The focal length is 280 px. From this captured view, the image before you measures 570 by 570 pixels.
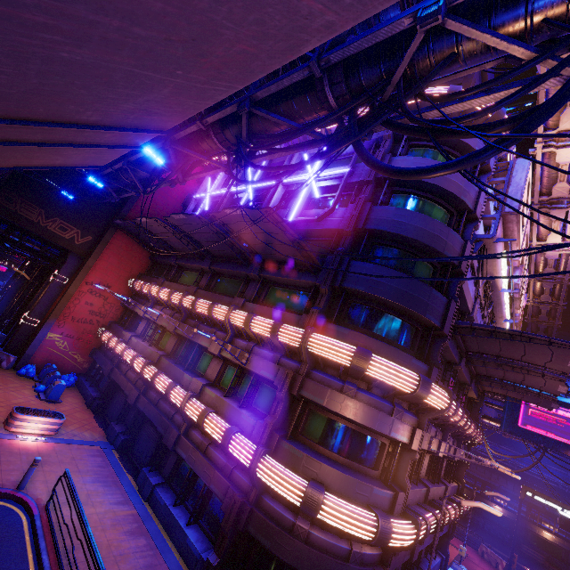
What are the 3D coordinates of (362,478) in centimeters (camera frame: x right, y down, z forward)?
(266, 668, 983)

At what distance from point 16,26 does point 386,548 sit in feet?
49.1

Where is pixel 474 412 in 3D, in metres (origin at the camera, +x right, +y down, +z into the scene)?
(14.93, 10.08, 22.48)

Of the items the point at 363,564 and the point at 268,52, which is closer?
the point at 268,52

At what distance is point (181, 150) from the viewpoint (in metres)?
11.6

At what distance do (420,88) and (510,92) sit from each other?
5.55 ft

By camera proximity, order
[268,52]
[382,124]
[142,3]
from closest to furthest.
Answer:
[142,3]
[268,52]
[382,124]

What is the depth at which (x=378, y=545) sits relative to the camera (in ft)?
29.0

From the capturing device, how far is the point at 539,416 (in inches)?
952

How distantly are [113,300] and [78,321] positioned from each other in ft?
9.42

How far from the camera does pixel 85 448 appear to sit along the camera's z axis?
48.2 feet

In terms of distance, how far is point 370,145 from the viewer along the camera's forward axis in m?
16.0

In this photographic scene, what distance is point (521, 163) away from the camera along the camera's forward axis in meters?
13.8

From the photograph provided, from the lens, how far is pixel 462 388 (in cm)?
1958

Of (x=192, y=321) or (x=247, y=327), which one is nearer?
(x=247, y=327)

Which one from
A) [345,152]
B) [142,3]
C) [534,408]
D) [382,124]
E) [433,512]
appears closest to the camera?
[142,3]

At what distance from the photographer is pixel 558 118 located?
14289 mm

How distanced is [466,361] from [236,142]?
54.7 feet

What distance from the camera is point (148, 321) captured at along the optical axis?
71.2 ft

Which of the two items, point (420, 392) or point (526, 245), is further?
point (526, 245)

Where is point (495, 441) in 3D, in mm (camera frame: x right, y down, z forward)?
(37300, 27679, 50469)

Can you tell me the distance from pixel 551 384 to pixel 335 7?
65.9ft

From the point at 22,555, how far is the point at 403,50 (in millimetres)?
16376
